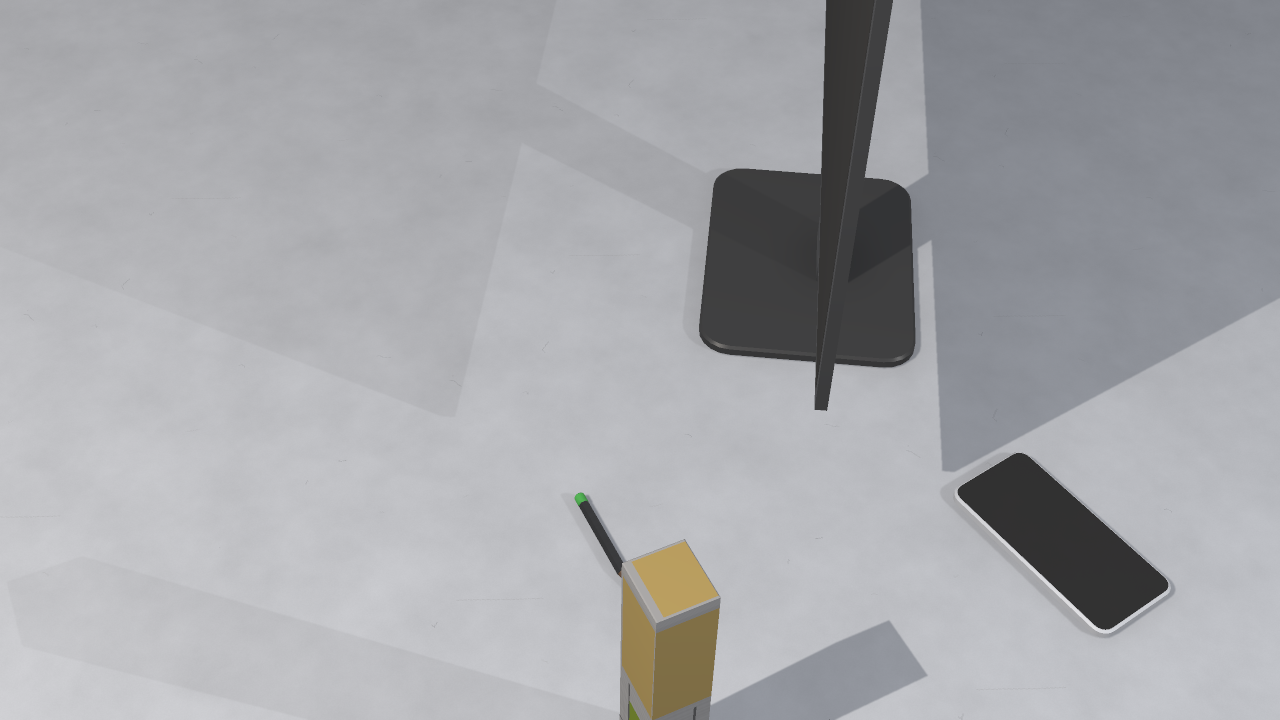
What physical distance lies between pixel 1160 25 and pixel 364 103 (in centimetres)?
78.2

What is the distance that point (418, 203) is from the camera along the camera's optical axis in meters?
1.306

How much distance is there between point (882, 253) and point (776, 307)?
112mm

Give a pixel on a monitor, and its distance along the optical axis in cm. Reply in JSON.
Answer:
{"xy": [784, 226], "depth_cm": 127.9}

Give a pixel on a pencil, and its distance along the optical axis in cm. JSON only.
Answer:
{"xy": [599, 532], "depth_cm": 106.1}

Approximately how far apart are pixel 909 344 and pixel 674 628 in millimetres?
462

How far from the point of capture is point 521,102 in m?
1.405

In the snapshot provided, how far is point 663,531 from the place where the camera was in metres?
1.071

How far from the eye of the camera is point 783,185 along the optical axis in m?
1.315

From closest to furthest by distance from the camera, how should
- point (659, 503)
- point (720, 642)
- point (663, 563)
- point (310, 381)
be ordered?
point (663, 563) → point (720, 642) → point (659, 503) → point (310, 381)

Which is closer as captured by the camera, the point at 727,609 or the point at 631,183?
the point at 727,609

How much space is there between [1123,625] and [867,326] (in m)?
0.309

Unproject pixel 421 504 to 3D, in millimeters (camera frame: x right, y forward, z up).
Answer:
(-156, 1084, -103)

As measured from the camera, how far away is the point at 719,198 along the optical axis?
130.2cm

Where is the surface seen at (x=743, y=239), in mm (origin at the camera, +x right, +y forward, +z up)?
(86, 1267, 100)

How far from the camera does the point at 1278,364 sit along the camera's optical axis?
3.912 feet

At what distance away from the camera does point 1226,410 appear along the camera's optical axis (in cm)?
115.8

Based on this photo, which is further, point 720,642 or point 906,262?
point 906,262

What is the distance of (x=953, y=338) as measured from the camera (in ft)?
3.957
